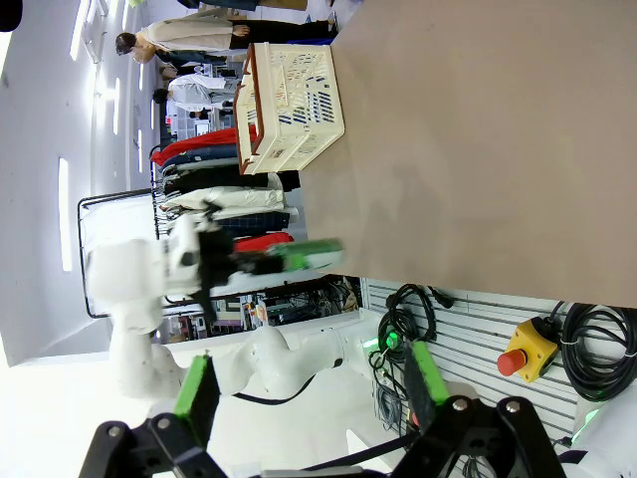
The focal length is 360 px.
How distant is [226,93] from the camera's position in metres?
4.47

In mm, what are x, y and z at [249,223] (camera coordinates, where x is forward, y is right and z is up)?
(2145, -420, 150)

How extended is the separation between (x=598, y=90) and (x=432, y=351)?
0.72m

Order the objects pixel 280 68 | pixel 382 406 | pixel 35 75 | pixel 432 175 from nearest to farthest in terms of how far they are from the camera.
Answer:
pixel 432 175
pixel 280 68
pixel 382 406
pixel 35 75

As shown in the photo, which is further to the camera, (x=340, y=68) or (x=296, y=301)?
(x=296, y=301)

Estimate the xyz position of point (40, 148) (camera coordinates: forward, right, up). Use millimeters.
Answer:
(2278, -2353, 840)

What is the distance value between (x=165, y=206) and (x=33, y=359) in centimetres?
138.9

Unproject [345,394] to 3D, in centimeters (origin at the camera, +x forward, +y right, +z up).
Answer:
(218.0, 17.9, -95.2)

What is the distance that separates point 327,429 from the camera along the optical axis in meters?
2.12

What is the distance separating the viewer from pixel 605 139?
259 mm

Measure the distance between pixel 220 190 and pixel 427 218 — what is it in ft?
5.32

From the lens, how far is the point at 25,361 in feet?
5.47

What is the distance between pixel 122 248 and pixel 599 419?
28.24 inches

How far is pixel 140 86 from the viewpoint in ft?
21.02

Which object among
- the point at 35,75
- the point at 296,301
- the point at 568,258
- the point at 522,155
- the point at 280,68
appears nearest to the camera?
the point at 568,258

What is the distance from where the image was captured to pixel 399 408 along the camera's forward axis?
0.99 metres

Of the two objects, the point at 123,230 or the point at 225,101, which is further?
the point at 225,101

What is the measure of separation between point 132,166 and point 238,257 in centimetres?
659.6

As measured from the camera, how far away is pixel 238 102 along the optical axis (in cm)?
107.8

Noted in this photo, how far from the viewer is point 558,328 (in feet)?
1.54

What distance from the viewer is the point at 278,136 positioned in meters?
0.79

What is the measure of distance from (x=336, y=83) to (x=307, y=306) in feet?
11.00
